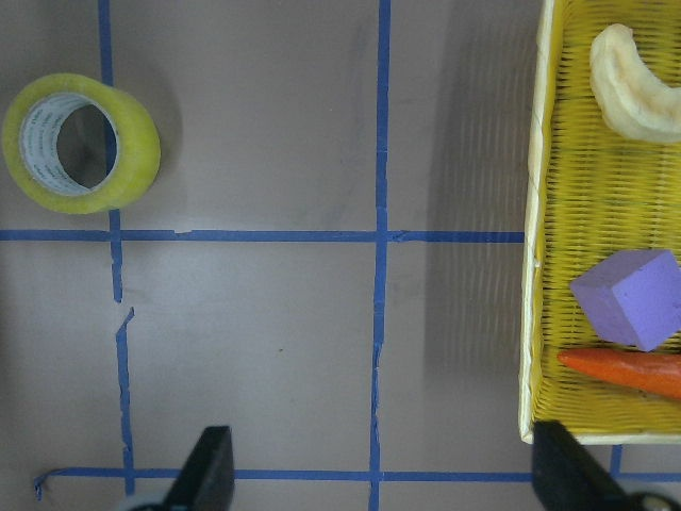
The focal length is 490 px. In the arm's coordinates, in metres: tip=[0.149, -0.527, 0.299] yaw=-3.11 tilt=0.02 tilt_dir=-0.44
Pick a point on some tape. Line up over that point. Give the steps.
Tape: at (36, 116)
Where the gripper would land: (362, 290)
Error right in the picture ≈ -0.267 m
Error up in the picture ≈ 0.158 m
Picture right, in the arm's axes = (cos(yaw), sin(yaw)) = (cos(-3.11), sin(-3.11)) = (-1.000, -0.032)
Picture up, in the arm's axes = (-sin(yaw), cos(yaw)) = (0.032, -1.000)
Move = error right × picture right + error up × picture up = -0.267 × (-1.000, -0.032) + 0.158 × (0.032, -1.000) = (0.272, -0.149) m
Goal = tip + move = (0.149, -0.527) + (0.272, -0.149) = (0.421, -0.676) m
Distance to move = √(0.272² + (-0.149)²) = 0.310 m
Already lined up (within 0.02 m)? 0.310 ≥ 0.02, so no
